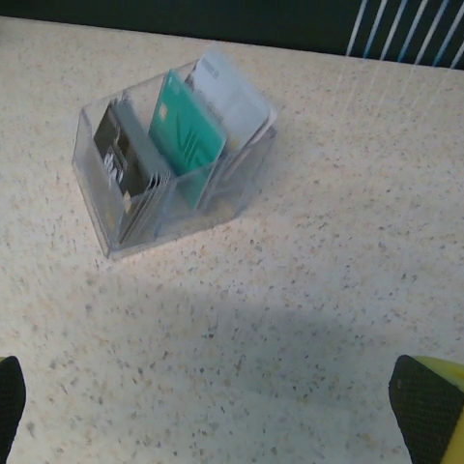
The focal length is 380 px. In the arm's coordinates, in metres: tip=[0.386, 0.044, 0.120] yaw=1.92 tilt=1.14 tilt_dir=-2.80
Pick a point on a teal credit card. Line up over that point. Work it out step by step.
Teal credit card: pixel (186, 132)
Going straight down, the gripper lands at: (200, 456)
Error right in the picture: about -0.011 m
Error up in the picture: about 0.174 m
Picture right, in the arm's axes = (cos(yaw), sin(yaw)) = (cos(1.92), sin(1.92)) = (-0.342, 0.940)
Picture up, in the arm's axes = (-sin(yaw), cos(yaw)) = (-0.940, -0.342)
Move = error right * picture right + error up * picture up = -0.011 * (-0.342, 0.940) + 0.174 * (-0.940, -0.342) = (-0.160, -0.070) m
Target = tip + move = (0.386, 0.044) + (-0.160, -0.070) = (0.226, -0.026) m
Distance to move = sqrt((-0.160)^2 + (-0.070)^2) = 0.175 m
Lined up already (within 0.02 m)? 0.175 >= 0.02, so no
